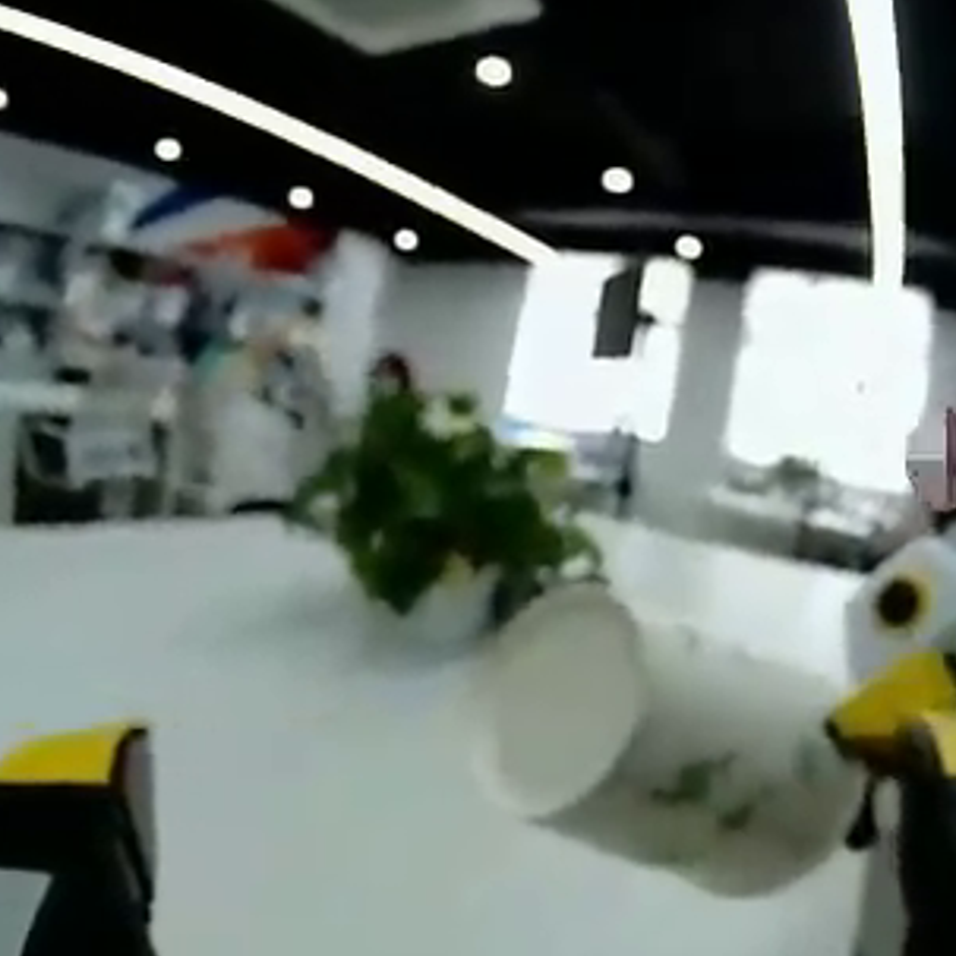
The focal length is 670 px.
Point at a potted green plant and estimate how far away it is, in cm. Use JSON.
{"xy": [440, 506], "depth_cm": 73.4}
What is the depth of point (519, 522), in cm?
79.2
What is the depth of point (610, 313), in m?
2.314
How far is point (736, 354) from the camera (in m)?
5.264
